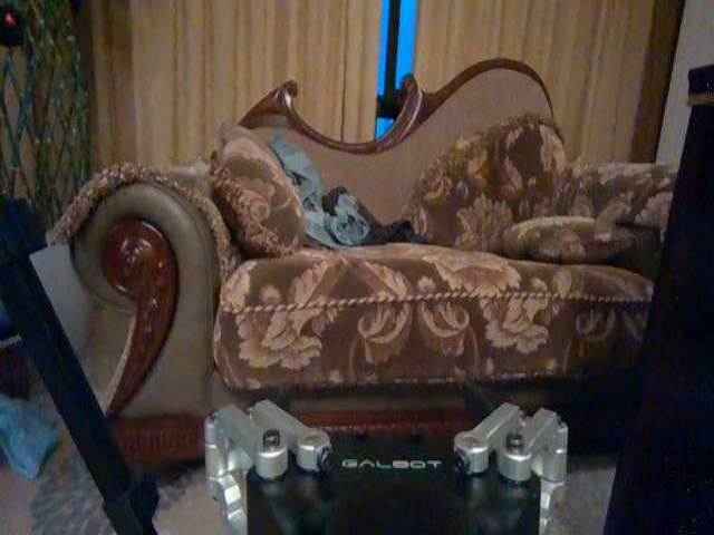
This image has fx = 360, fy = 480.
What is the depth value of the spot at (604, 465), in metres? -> 1.141 m
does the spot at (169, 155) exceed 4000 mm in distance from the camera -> no
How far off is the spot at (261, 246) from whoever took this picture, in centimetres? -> 92.5 cm
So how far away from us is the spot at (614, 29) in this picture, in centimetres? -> 260.8 cm
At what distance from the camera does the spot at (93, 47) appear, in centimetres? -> 193.2 cm
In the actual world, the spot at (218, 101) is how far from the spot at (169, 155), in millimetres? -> 364 mm
